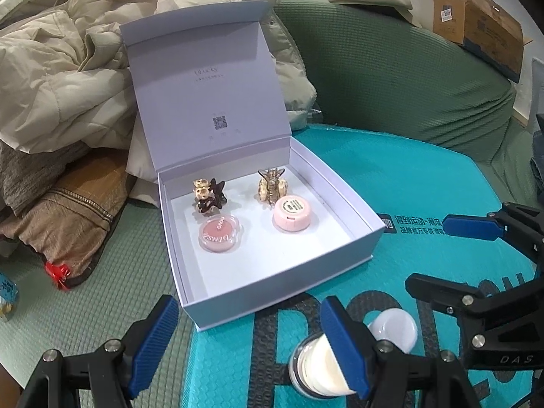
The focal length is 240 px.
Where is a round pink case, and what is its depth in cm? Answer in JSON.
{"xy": [292, 214], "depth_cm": 28.7}
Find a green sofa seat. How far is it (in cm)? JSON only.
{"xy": [77, 306], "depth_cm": 24.5}
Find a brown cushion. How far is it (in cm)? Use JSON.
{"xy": [65, 217], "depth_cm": 26.6}
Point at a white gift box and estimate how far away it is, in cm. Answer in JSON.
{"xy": [338, 202], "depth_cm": 29.6}
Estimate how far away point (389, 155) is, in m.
0.417
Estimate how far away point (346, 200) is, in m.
0.279
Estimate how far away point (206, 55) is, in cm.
28.0
